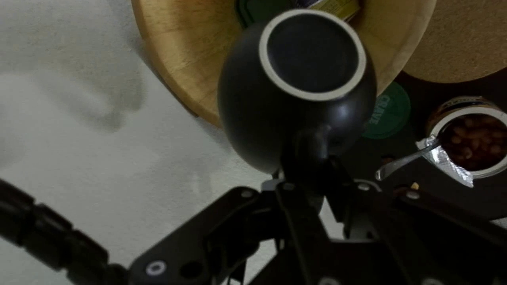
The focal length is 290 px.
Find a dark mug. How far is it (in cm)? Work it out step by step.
Position in the image: (298, 83)
Endpoints: (275, 17), (313, 151)
Size in pixels = sqrt((313 - 275)^2 + (151 - 17)^2) = 139 px
True size ≈ 6.9 cm
Distance = focal length * true size / size in pixels = 290 * 6.9 / 139 = 14.4 cm
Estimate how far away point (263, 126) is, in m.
0.143
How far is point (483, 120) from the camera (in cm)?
32.5
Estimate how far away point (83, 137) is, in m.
0.337
